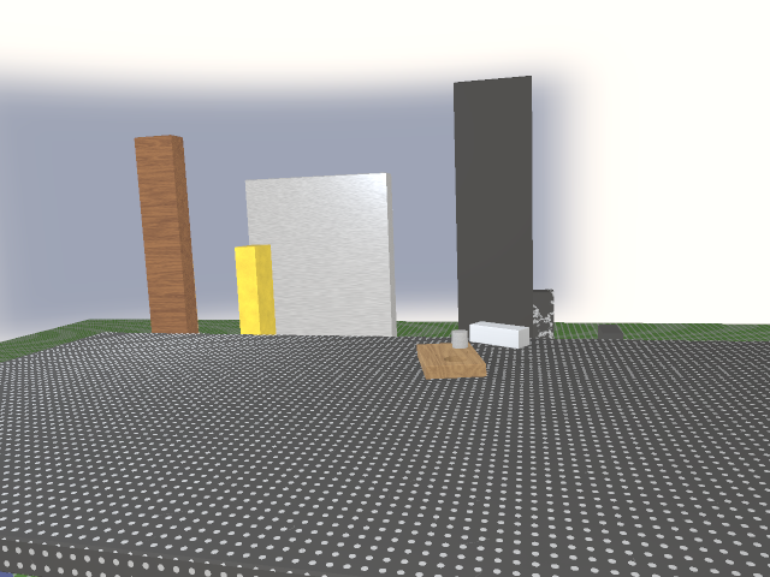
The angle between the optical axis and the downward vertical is 83 deg.
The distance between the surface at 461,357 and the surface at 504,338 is 14.9 cm.
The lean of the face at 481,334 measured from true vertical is 0 deg.
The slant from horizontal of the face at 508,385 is 0 deg.
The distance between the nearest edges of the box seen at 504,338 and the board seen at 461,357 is 6.7 cm.
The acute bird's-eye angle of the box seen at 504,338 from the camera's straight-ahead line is 46 deg.
